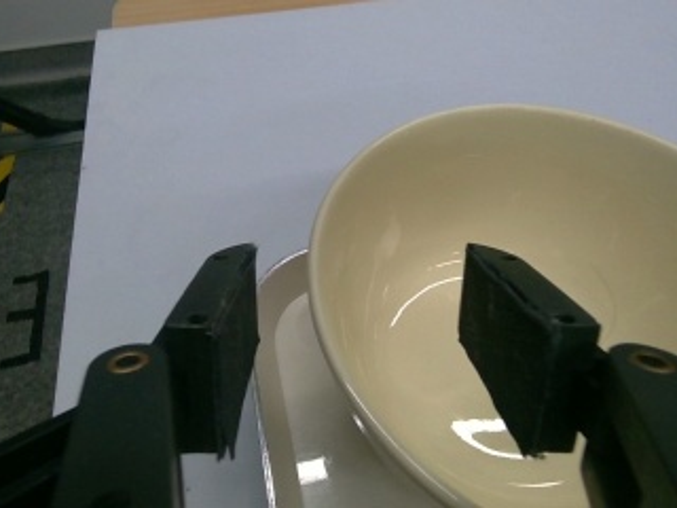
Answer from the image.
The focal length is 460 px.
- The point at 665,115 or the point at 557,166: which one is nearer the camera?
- The point at 557,166
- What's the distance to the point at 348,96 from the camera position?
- 0.251 m
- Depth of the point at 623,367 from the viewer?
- 0.066 m
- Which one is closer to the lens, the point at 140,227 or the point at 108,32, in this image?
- The point at 140,227
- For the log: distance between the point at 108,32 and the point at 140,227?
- 0.164 m
